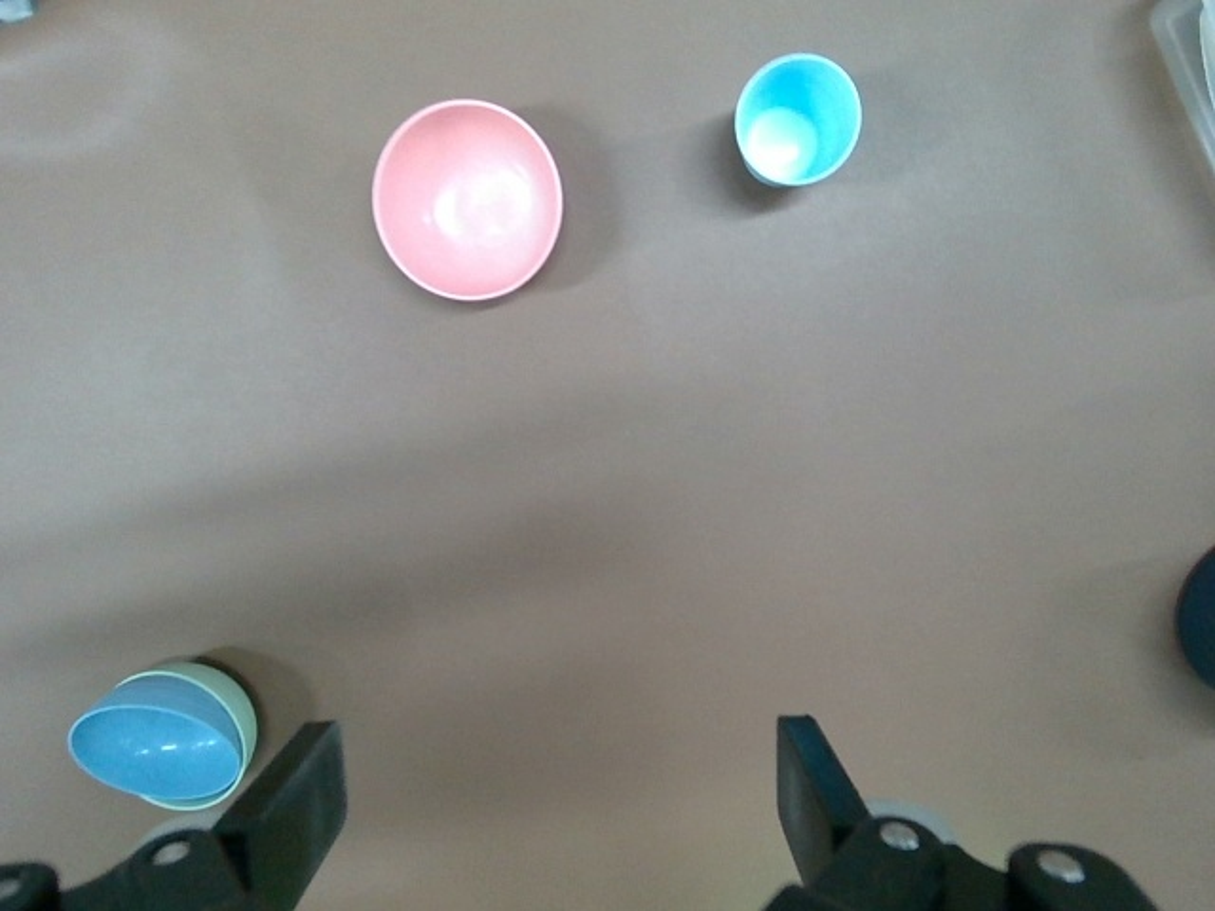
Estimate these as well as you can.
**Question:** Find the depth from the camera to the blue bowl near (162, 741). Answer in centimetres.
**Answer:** 58.6 cm

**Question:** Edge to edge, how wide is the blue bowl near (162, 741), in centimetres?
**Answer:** 12.7 cm

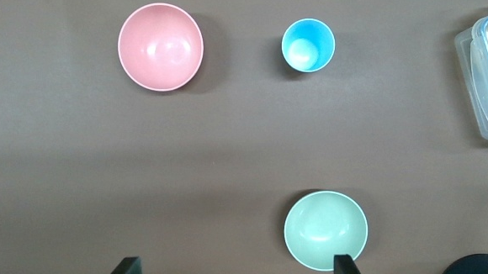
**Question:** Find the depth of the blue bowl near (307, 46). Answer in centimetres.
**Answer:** 54.2 cm

